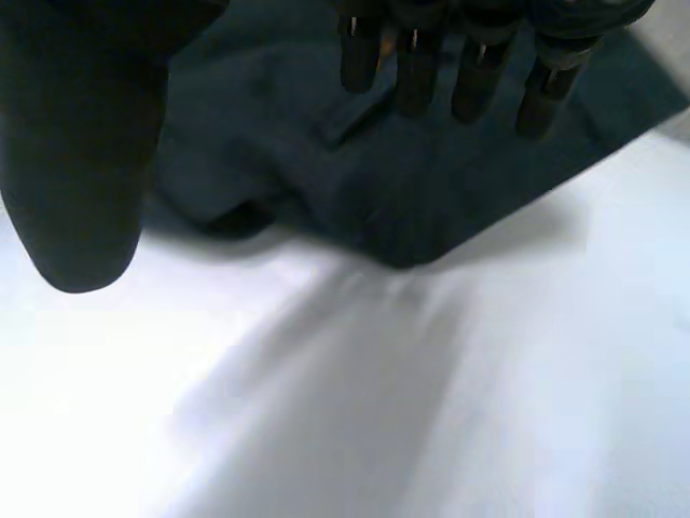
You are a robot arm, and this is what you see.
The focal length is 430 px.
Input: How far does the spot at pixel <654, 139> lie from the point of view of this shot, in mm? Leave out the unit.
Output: 571
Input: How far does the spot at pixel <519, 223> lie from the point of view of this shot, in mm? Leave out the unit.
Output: 403
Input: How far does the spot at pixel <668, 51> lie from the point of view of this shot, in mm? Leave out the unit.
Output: 546
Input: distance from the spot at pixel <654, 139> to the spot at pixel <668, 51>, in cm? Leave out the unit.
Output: 11.0
